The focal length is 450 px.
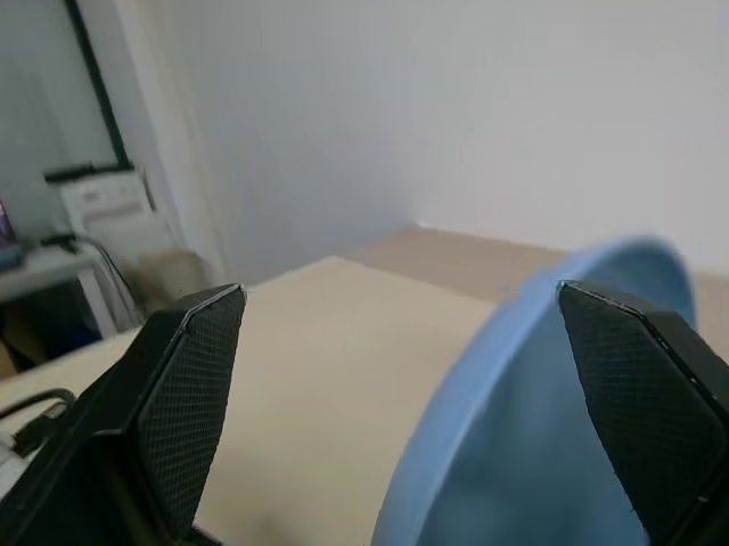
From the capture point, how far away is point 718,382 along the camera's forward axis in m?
0.061

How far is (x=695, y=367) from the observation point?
0.063 meters

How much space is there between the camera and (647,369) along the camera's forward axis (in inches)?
2.76

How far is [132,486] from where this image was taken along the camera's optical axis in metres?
0.058

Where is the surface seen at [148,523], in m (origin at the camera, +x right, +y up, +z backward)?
(-0.029, -0.035, -0.061)

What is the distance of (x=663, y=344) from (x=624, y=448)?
21mm

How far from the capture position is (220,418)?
0.085 m

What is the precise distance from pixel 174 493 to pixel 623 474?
74 mm

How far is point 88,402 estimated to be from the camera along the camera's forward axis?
0.194 ft

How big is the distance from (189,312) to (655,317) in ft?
0.253

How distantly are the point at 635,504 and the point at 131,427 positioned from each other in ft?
0.258

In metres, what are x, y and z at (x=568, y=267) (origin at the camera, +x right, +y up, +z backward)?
(0.049, 0.001, -0.104)

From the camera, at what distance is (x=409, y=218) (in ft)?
2.741

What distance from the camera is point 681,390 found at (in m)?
0.063

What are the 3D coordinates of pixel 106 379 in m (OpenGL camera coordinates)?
(-0.035, -0.015, -0.063)

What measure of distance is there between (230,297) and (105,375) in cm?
3.3

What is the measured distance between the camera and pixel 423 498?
81 millimetres
